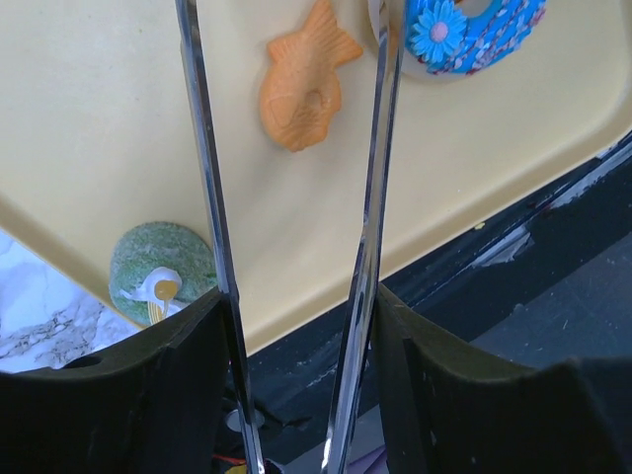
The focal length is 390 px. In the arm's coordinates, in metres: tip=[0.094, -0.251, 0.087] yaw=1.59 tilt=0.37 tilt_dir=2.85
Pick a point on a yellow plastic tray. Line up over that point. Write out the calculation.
Yellow plastic tray: at (100, 157)
Where the gripper would land: (291, 208)
Offset right in the picture ≈ -0.092 m
Offset up in the picture ≈ 0.033 m
Picture right, in the arm's axes = (cos(yaw), sin(yaw)) = (cos(1.59), sin(1.59)) = (-0.019, 1.000)
Picture up, in the arm's axes = (-sin(yaw), cos(yaw)) = (-1.000, -0.019)
Move = offset right × picture right + offset up × picture up = -0.092 × (-0.019, 1.000) + 0.033 × (-1.000, -0.019) = (-0.031, -0.093) m
New position = tip + move = (0.094, -0.251) + (-0.031, -0.093) = (0.063, -0.344) m
Length of the move = √((-0.031)² + (-0.093)²) = 0.098 m
Already lined up (within 0.02 m)? 0.098 ≥ 0.02, so no
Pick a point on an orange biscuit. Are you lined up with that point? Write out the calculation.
Orange biscuit: at (299, 94)
Where the gripper would land: (291, 208)
Offset right in the picture ≈ 0.005 m
Offset up in the picture ≈ 0.062 m
Picture right, in the arm's axes = (cos(yaw), sin(yaw)) = (cos(1.59), sin(1.59)) = (-0.019, 1.000)
Picture up, in the arm's axes = (-sin(yaw), cos(yaw)) = (-1.000, -0.019)
Move = offset right × picture right + offset up × picture up = 0.005 × (-0.019, 1.000) + 0.062 × (-1.000, -0.019) = (-0.062, 0.004) m
New position = tip + move = (0.094, -0.251) + (-0.062, 0.004) = (0.032, -0.247) m
Length of the move = √((-0.062)² + 0.004²) = 0.062 m
Lined up (within 0.02 m)? 0.062 ≥ 0.02, so no
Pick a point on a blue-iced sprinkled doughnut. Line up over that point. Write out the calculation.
Blue-iced sprinkled doughnut: at (452, 43)
Where the gripper would land: (291, 208)
Offset right in the picture ≈ 0.064 m
Offset up in the picture ≈ 0.082 m
Picture right, in the arm's axes = (cos(yaw), sin(yaw)) = (cos(1.59), sin(1.59)) = (-0.019, 1.000)
Picture up, in the arm's axes = (-sin(yaw), cos(yaw)) = (-1.000, -0.019)
Move = offset right × picture right + offset up × picture up = 0.064 × (-0.019, 1.000) + 0.082 × (-1.000, -0.019) = (-0.083, 0.062) m
New position = tip + move = (0.094, -0.251) + (-0.083, 0.062) = (0.011, -0.189) m
Length of the move = √((-0.083)² + 0.062²) = 0.104 m
Already lined up (within 0.02 m)? 0.104 ≥ 0.02, so no
